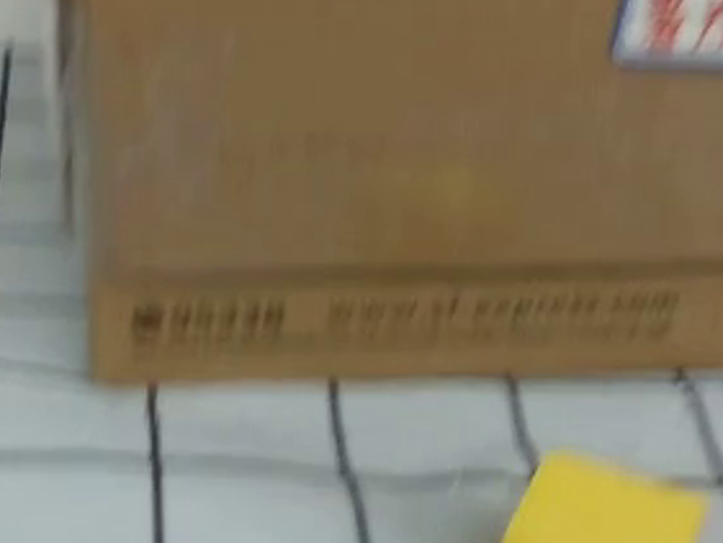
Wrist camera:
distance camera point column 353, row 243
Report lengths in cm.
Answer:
About 38.8 cm.
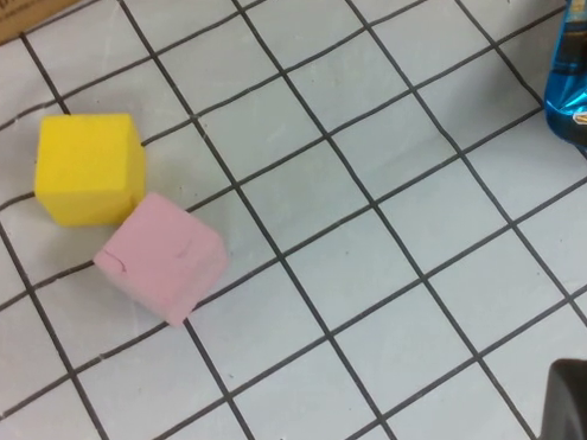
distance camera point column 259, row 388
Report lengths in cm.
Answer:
About 29.1 cm.
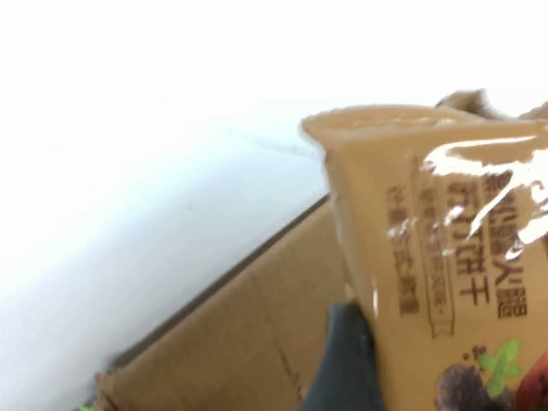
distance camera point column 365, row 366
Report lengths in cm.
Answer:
About 8.3 cm.
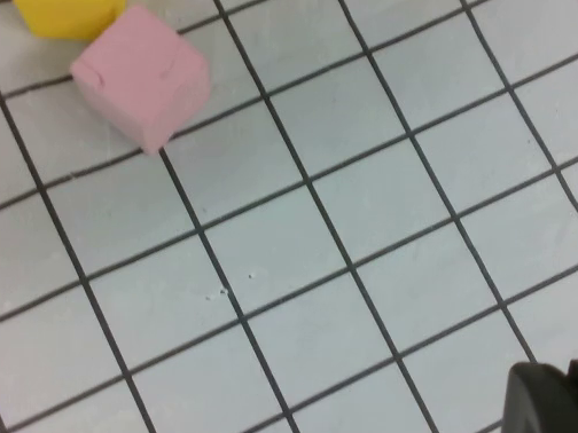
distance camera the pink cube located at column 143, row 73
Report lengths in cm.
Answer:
About 25.1 cm.
